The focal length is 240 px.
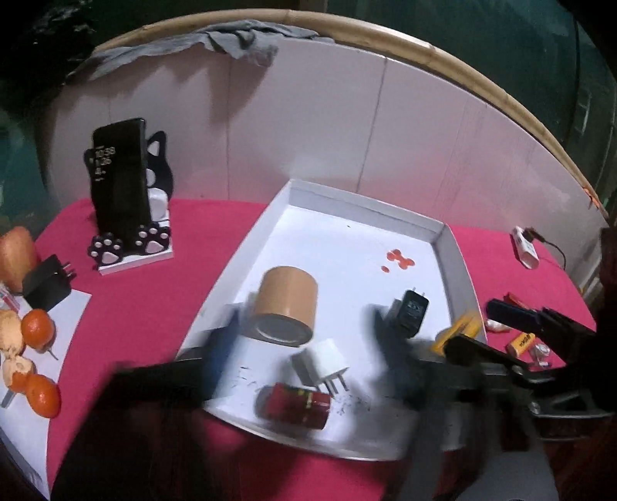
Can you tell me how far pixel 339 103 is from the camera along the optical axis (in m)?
0.261

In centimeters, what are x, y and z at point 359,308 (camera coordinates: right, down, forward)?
(5.4, 5.6, 22.9)

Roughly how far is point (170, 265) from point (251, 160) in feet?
0.571

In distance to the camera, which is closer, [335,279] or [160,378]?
[160,378]

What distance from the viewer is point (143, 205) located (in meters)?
0.217

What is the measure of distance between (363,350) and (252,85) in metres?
0.317

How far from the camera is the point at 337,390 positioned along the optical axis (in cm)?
16.4

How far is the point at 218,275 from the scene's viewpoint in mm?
236

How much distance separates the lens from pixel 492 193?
358mm

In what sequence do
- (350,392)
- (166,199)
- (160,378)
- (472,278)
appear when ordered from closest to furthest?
(160,378) < (350,392) < (166,199) < (472,278)

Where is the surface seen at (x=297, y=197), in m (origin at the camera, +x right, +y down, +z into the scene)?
(-0.012, -0.080, 0.341)

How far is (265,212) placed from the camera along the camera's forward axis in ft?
0.846

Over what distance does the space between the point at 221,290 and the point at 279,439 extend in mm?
122

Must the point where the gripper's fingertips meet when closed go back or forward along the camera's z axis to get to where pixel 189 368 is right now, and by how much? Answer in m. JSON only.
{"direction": "back", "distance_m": 0.061}

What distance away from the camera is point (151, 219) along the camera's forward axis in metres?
0.226

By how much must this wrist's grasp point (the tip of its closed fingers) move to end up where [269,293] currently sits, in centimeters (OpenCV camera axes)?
(-2.6, -0.5, 4.1)

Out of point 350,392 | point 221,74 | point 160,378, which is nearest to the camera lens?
point 160,378

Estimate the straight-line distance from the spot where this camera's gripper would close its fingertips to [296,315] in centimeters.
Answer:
3.4

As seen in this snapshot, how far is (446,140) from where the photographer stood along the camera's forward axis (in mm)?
294

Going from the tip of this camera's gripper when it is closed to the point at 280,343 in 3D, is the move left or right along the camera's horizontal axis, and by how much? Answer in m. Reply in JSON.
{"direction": "left", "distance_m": 0.021}

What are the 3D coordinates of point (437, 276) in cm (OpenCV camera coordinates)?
(17.5, 3.1, 28.2)

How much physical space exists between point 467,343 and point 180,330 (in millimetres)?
214

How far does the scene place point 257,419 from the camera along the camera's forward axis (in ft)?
0.455

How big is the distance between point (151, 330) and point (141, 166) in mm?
177

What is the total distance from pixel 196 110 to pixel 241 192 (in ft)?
0.452

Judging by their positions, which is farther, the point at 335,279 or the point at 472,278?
the point at 472,278

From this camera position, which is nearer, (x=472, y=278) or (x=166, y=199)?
(x=166, y=199)
